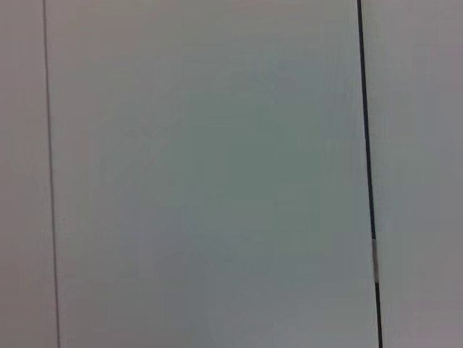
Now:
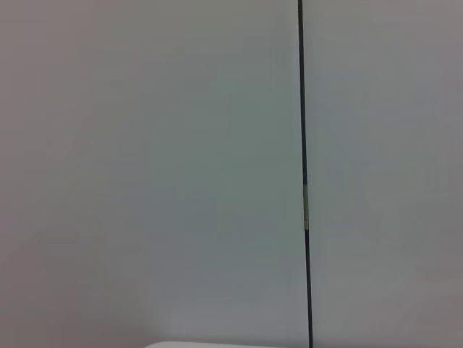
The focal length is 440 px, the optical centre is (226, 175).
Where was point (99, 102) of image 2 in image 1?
[185, 163]
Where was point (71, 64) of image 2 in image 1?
[161, 131]
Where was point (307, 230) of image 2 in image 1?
[379, 280]
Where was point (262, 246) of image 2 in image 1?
[336, 296]
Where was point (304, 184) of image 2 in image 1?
[376, 236]
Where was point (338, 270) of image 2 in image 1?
[413, 321]
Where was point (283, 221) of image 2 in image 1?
[356, 272]
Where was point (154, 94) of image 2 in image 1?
[233, 155]
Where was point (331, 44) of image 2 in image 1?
[397, 107]
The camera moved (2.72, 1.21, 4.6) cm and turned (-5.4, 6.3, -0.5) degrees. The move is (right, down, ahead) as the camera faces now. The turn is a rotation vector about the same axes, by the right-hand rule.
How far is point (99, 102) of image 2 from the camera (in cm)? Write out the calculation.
Match in image 1: (185, 163)
Lens distortion: small
With the camera's turn undone = (185, 163) rotated by (5.4, -6.3, 0.5) degrees = (135, 120)
Shift in x = 135 - 99 = 36 px
Pixels from centre = 135 - 226 = -91 px
Depth = (focal length * move right - pixels from centre * move ahead) / shift = (440 * 2.72 - (-91) * 4.6) / 36 = (1196.8 - (-418.6)) / 36 = 1615.4 / 36 = 44.9 cm
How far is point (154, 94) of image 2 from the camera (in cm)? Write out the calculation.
Match in image 1: (233, 155)
Lens distortion: small
With the camera's turn undone = (233, 155) rotated by (5.4, -6.3, 0.5) degrees = (185, 113)
Shift in x = 185 - 154 = 31 px
Pixels from centre = 185 - 226 = -41 px
Depth = (focal length * move right - pixels from centre * move ahead) / shift = (440 * 2.72 - (-41) * 4.6) / 31 = (1196.8 - (-188.6)) / 31 = 1385.4 / 31 = 44.7 cm
